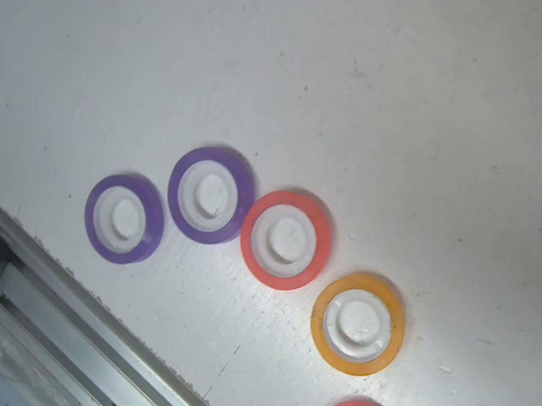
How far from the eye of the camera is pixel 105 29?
0.866 feet

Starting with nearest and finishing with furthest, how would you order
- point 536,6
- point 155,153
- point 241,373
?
point 536,6 < point 241,373 < point 155,153

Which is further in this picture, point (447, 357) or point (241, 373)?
point (241, 373)

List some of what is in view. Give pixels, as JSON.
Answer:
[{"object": "loose orange-yellow ring", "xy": [358, 323]}]

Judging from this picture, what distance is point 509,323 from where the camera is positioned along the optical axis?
17.7 centimetres

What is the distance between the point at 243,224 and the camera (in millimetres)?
226

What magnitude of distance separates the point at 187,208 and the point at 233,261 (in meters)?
0.042

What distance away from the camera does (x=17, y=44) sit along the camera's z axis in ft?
0.938

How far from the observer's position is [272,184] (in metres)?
0.223

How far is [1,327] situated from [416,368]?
0.941 feet

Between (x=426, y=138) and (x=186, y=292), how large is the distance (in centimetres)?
16.6

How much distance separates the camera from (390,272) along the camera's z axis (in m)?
0.199

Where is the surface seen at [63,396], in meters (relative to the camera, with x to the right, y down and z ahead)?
(-0.143, 0.127, 0.259)

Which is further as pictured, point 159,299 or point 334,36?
point 159,299

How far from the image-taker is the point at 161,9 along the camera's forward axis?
0.825 feet

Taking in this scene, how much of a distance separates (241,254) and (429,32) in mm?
153

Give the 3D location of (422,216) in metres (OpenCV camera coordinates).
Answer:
(0.083, 0.008, 0.195)

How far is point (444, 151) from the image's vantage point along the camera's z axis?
0.193 metres
